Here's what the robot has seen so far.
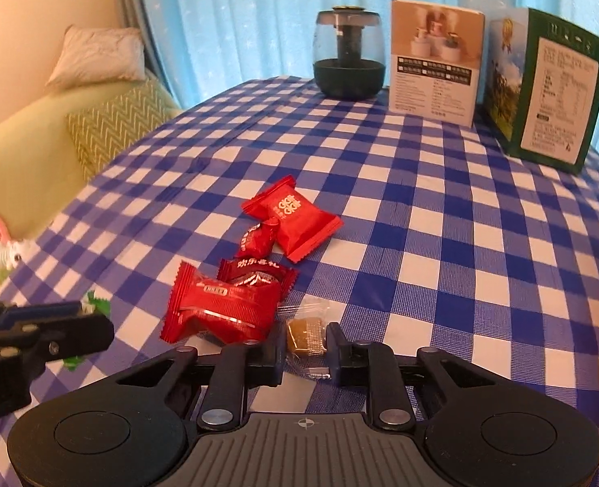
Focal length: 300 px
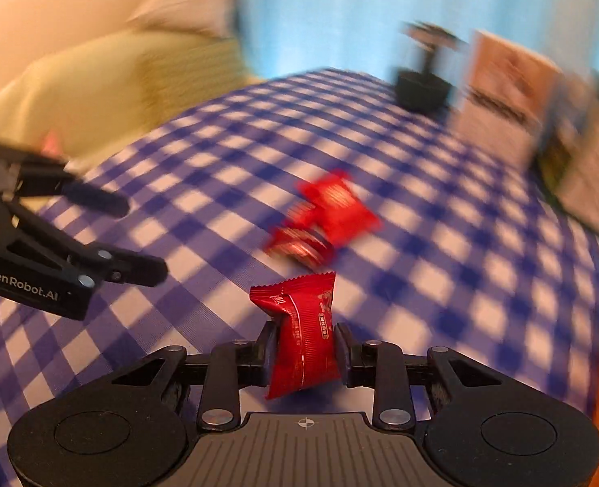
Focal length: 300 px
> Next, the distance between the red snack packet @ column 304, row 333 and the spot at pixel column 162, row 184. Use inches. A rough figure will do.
about 9 inches
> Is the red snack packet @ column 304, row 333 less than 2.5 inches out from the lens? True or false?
false
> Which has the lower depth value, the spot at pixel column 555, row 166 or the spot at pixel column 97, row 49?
the spot at pixel column 555, row 166
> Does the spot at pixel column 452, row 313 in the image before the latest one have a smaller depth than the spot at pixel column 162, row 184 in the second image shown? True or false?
true
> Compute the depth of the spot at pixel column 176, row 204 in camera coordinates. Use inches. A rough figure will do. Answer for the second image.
about 10 inches
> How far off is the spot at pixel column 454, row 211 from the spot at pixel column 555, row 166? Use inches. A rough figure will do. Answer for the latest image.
about 8 inches
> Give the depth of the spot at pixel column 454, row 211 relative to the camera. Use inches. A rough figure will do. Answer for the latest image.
about 11 inches
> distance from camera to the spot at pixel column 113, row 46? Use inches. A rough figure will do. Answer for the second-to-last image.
about 35 inches
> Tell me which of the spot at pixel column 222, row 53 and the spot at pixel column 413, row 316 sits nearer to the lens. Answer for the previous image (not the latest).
the spot at pixel column 413, row 316
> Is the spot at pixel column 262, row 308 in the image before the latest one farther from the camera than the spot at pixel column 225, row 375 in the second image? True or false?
true
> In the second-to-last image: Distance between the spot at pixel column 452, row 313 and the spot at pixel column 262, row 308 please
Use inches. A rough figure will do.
about 5 inches
